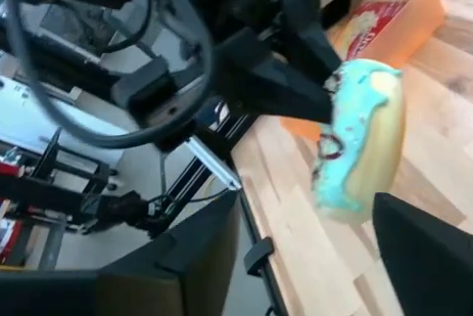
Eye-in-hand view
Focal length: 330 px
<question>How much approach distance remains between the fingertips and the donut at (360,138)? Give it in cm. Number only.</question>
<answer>2.9</answer>
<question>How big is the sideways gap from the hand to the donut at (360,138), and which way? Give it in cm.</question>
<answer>2.3 to the right</answer>
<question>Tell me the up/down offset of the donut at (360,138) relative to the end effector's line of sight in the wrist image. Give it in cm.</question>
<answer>1.4 up</answer>
